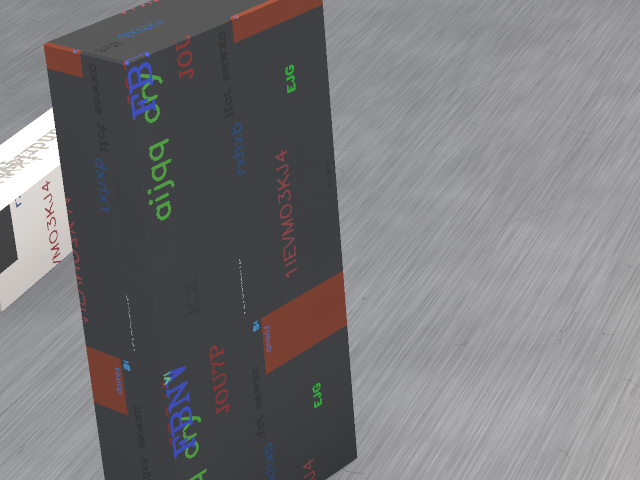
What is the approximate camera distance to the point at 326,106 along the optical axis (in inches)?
24.59

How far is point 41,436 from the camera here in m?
0.713

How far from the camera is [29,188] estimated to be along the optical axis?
817 millimetres

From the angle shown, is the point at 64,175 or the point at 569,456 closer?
the point at 64,175

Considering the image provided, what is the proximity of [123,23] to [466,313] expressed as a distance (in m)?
0.245

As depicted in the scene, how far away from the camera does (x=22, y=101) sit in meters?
1.036

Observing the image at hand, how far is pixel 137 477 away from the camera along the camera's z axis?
2.046 ft

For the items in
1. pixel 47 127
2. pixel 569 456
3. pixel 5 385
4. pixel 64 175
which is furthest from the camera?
pixel 47 127

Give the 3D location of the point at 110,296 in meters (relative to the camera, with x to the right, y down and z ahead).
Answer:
(-0.064, 0.017, 0.597)

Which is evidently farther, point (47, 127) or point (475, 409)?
point (47, 127)

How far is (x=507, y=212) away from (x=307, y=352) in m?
0.238

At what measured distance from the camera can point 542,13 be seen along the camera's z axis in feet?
3.621

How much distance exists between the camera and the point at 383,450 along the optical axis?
2.253 feet

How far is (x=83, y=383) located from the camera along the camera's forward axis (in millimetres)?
747

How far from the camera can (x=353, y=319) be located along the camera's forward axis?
77.9 cm

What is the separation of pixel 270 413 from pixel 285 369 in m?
0.015

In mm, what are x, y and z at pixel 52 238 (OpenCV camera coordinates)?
(-116, -1, 839)

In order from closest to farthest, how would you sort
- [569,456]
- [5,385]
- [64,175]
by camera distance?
[64,175], [569,456], [5,385]

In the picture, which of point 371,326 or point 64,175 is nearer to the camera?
point 64,175

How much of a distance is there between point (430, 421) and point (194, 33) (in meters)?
0.198

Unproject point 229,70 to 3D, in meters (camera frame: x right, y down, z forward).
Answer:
(-0.027, -0.051, 0.585)

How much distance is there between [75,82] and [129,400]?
0.106m

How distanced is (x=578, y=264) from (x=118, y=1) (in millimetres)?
465
